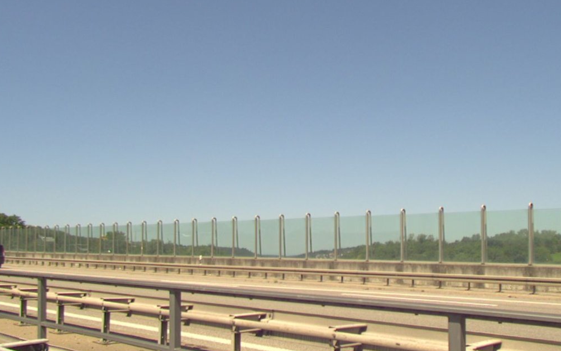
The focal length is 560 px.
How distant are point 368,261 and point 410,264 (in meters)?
2.52

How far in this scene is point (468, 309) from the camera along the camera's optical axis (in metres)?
15.7

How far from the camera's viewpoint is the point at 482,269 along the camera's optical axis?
23415 millimetres

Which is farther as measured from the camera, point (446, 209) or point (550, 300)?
point (446, 209)

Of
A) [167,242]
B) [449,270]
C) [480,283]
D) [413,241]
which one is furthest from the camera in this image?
[167,242]

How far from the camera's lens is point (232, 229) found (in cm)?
3434

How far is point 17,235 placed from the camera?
55885 millimetres

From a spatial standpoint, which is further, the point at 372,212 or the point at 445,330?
the point at 372,212

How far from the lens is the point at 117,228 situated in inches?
1733

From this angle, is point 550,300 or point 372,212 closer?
point 550,300

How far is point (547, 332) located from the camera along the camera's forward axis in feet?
35.4

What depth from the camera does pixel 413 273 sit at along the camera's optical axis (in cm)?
2554

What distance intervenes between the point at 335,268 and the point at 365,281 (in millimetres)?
2006

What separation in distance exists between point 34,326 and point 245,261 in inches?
949

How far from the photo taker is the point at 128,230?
42524 mm

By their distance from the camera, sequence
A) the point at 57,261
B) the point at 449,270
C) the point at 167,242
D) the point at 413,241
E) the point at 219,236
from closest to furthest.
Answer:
the point at 449,270 → the point at 413,241 → the point at 219,236 → the point at 167,242 → the point at 57,261

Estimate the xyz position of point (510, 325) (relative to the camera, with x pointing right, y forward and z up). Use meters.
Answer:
(5.07, 11.90, -3.19)

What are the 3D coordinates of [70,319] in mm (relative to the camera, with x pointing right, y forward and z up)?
(-4347, 11439, -2891)

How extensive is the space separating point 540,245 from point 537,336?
43.4ft

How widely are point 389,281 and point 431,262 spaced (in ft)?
7.79

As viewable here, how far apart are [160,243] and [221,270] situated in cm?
841

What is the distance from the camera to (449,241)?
81.6 feet

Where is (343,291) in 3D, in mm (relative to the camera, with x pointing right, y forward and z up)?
(2792, 24295, -4995)
